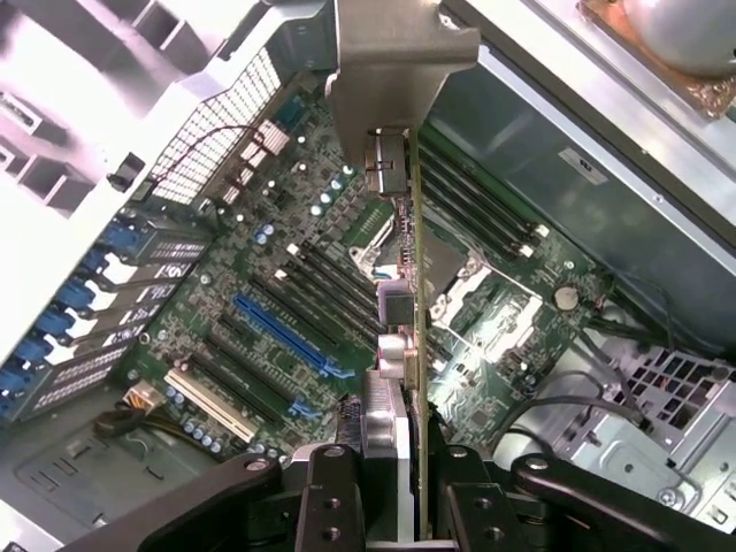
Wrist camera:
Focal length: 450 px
whats closer to the camera the spot at pixel (725, 439) or the spot at pixel (620, 329)
the spot at pixel (725, 439)
Of the two, the spot at pixel (474, 464) and the spot at pixel (113, 202), which one is farther back?
the spot at pixel (113, 202)
Under 0.76m from the camera, the spot at pixel (135, 339)?
yes
The spot at pixel (188, 223) is how far from the camera (m)?
roughly 0.333m
I want to know how far the spot at pixel (67, 137) is from the camera. (in m)
roughly 0.377m
